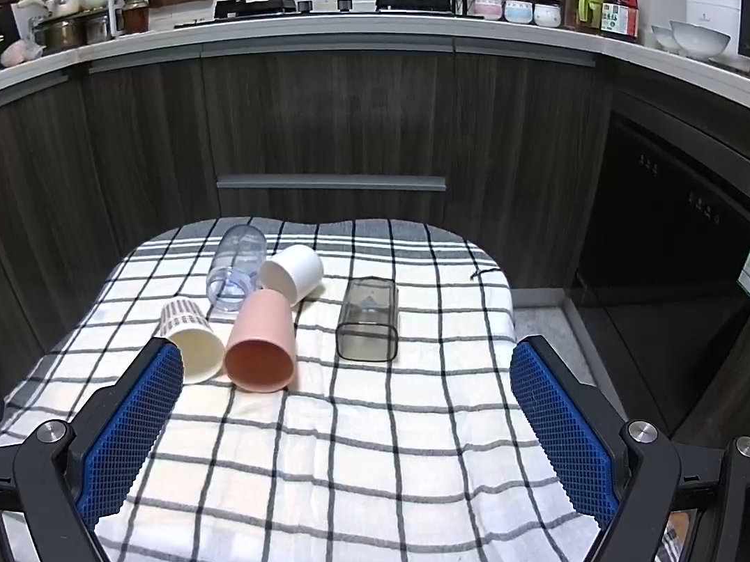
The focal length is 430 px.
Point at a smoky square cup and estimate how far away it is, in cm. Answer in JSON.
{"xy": [369, 319], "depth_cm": 52.5}
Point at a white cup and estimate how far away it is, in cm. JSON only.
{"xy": [292, 272], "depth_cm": 52.3}
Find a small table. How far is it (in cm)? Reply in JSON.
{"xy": [492, 287], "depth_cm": 57.5}
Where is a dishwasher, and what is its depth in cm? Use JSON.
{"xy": [688, 218], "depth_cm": 59.4}
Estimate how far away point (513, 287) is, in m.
1.195
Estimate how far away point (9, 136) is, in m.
0.732
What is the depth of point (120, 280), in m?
0.599
